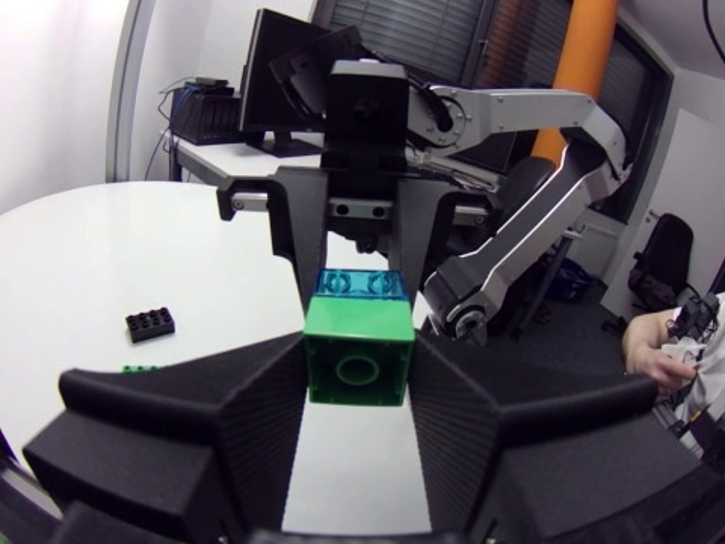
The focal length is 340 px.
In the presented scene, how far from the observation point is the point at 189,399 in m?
0.043

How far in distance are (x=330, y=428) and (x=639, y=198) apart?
3825 mm

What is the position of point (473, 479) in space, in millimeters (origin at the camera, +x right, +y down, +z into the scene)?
(19, 36, 50)

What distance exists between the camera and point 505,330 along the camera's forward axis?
1916 millimetres

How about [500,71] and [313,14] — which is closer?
[313,14]

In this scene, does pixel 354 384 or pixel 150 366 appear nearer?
pixel 354 384

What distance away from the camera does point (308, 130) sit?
1.331 meters

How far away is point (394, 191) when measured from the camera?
17.7 cm

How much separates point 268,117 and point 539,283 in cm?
159.1

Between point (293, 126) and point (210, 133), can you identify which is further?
point (293, 126)

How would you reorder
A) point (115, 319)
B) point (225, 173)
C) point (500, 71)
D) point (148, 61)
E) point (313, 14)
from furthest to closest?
1. point (500, 71)
2. point (313, 14)
3. point (148, 61)
4. point (225, 173)
5. point (115, 319)

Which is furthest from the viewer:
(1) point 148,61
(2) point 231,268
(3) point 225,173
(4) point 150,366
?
(1) point 148,61

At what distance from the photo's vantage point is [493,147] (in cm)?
164.5

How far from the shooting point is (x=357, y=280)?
0.393 ft

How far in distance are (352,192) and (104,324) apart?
40.0 cm

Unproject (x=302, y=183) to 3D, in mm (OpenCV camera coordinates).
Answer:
(-29, -43, 160)

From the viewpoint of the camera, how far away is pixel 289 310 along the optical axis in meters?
0.514

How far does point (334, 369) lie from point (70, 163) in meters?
1.121

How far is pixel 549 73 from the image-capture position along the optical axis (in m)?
2.174

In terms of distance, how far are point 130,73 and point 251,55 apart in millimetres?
449

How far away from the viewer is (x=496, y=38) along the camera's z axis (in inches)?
76.94

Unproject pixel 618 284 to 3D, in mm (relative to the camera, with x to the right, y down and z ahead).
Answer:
(2360, 167, 2524)

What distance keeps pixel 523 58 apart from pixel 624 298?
2237 millimetres
